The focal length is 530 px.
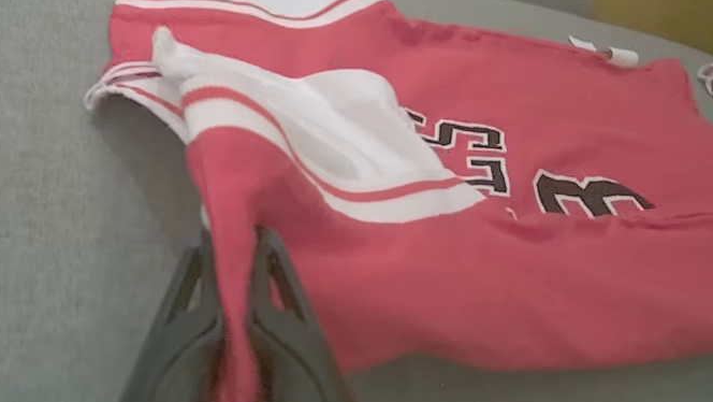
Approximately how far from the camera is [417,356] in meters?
0.200

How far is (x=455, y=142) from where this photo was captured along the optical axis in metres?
0.284

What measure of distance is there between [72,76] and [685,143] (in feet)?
1.223

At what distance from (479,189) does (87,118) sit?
17.9 centimetres

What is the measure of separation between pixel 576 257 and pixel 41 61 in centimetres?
24.4

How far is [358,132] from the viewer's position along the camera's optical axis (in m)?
0.223

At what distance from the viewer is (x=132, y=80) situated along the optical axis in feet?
0.649

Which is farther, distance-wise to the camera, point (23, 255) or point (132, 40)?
point (132, 40)

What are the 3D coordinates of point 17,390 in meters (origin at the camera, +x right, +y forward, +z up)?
(-0.095, 0.131, -0.054)

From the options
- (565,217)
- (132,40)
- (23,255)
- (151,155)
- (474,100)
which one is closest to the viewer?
(23,255)

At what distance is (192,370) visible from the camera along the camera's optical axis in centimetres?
6.8

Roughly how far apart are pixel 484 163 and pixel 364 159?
0.091 metres

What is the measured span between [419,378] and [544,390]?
0.055m

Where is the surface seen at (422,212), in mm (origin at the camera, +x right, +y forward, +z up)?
(23, 204, -4)

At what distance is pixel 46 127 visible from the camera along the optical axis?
0.605 feet

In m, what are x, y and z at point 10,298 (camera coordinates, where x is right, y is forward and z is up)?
(-0.106, 0.143, -0.030)

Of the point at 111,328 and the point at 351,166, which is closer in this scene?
the point at 111,328

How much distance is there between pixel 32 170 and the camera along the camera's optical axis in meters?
0.171

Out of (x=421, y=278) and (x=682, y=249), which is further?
(x=682, y=249)

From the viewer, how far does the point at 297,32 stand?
28.4cm

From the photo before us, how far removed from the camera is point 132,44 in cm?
22.6

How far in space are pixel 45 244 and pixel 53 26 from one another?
0.122 metres

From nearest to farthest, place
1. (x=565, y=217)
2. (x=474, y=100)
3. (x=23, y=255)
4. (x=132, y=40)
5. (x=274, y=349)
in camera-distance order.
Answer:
(x=274, y=349) < (x=23, y=255) < (x=132, y=40) < (x=565, y=217) < (x=474, y=100)
